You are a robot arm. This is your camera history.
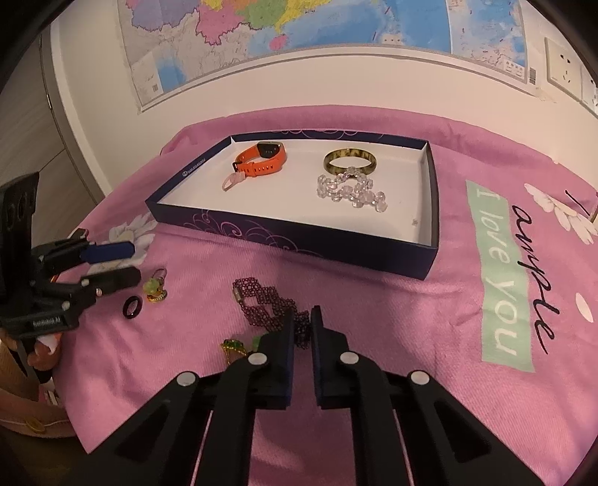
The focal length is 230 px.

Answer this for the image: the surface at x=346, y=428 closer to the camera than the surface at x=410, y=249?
Yep

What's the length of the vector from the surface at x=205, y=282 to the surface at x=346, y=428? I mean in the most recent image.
Just about 14.2 centimeters.

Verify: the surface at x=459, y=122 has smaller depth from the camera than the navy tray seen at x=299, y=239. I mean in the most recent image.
Nope

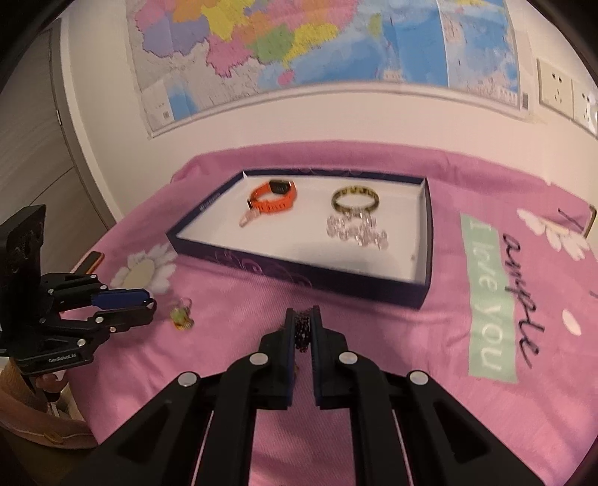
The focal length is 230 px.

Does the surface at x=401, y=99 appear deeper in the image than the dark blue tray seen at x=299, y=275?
Yep

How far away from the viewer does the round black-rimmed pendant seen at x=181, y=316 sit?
About 19.3 centimeters.

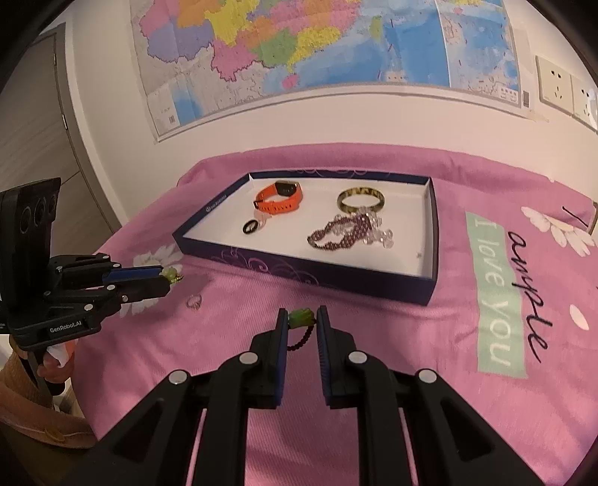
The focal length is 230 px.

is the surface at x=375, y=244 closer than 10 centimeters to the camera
Nope

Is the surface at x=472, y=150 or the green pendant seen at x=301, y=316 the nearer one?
The green pendant seen at x=301, y=316 is the nearer one.

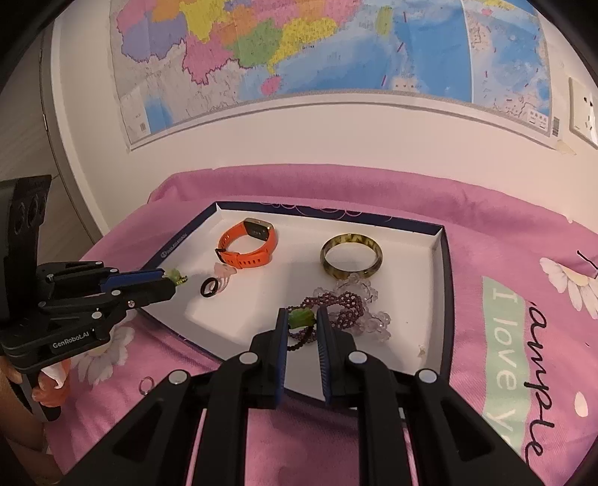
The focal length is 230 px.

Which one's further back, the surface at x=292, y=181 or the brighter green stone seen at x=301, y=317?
The more distant is the surface at x=292, y=181.

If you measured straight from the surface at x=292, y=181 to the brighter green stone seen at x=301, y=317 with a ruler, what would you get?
roughly 26.3 centimeters

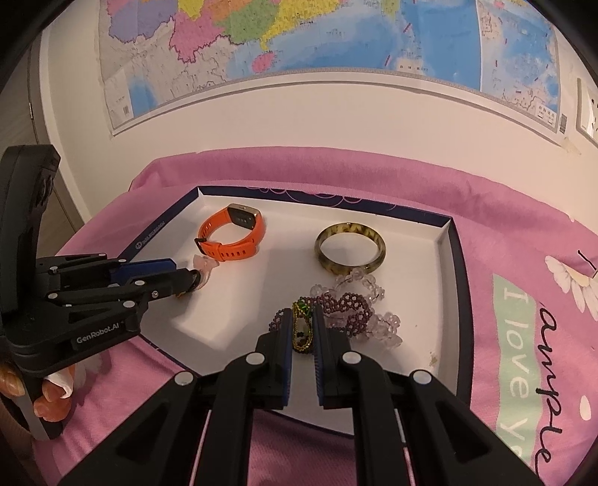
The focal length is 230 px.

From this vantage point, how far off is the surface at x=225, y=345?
Estimated at 14.5 centimeters.

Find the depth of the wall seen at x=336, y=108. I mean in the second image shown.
About 33.5 centimeters from the camera.

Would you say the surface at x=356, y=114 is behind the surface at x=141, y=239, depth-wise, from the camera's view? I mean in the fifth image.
Yep

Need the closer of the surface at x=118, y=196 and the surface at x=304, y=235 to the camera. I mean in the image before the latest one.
The surface at x=304, y=235 is the nearer one.

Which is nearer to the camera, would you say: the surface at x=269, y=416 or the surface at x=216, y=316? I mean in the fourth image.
It looks like the surface at x=269, y=416 is nearer.

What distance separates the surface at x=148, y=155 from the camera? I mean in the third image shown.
Its depth is about 64.0 centimeters.

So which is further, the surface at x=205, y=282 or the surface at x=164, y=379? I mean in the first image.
My answer is the surface at x=205, y=282.

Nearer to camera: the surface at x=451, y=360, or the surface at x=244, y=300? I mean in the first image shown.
Going with the surface at x=451, y=360.

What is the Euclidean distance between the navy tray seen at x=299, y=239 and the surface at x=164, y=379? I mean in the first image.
Estimated: 13.7 centimeters.

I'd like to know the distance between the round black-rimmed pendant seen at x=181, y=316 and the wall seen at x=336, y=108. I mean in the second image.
Estimated: 38.9 centimeters.

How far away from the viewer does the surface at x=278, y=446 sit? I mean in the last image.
About 9.5 centimeters.

